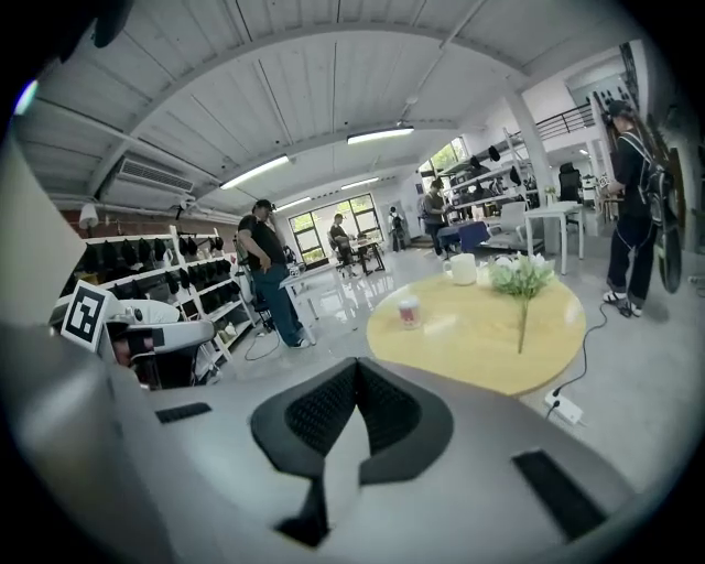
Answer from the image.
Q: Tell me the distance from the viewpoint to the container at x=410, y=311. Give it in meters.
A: Approximately 0.375 meters.
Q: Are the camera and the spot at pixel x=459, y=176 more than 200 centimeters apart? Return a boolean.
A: True
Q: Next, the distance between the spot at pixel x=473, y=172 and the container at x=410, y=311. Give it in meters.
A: Close to 3.478 meters.
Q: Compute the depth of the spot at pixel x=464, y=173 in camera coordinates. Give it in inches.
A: 103.1 inches from the camera.
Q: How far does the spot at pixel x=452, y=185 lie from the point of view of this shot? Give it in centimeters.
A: Its depth is about 308.1 centimeters.
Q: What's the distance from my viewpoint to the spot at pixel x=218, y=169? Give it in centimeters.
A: It's 200.3 centimeters away.
